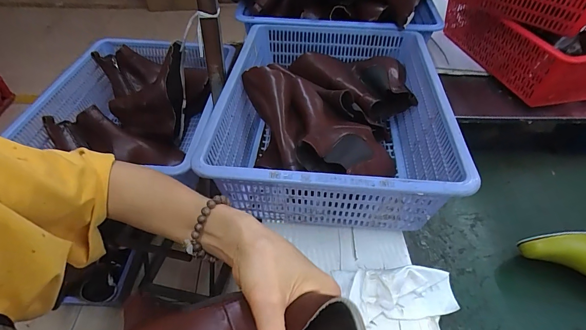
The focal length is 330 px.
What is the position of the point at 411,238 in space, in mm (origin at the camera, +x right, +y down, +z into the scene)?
(209, 130, 574)

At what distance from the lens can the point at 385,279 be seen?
44.0 cm

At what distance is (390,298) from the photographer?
0.438m

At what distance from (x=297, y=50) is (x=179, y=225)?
56.6 centimetres

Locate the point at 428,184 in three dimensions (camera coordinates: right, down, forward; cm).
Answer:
(16.6, 2.4, 40.0)

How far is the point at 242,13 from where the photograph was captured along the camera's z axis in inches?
28.66

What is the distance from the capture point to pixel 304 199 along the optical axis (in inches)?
18.45

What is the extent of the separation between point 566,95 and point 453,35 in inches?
13.71

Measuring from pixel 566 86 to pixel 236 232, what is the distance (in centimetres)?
83.4

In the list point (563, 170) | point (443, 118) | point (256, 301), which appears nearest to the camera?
point (256, 301)

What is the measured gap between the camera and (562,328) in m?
0.481

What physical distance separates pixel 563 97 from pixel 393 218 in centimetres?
60.8

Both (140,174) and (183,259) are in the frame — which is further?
(183,259)

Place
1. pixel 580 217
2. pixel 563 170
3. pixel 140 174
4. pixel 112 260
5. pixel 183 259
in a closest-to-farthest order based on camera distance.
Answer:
pixel 140 174, pixel 580 217, pixel 563 170, pixel 183 259, pixel 112 260

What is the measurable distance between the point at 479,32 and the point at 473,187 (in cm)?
66.3

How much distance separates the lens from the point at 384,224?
51.1 centimetres

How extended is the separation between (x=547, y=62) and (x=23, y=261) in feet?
3.077

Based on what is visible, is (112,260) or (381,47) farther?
(112,260)

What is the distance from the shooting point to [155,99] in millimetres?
685

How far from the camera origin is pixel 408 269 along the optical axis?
44.4cm

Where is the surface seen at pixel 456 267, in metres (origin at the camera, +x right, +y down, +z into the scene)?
(0.273, 0.171, 0.543)

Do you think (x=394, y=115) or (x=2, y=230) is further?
(x=394, y=115)

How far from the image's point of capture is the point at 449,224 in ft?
1.975
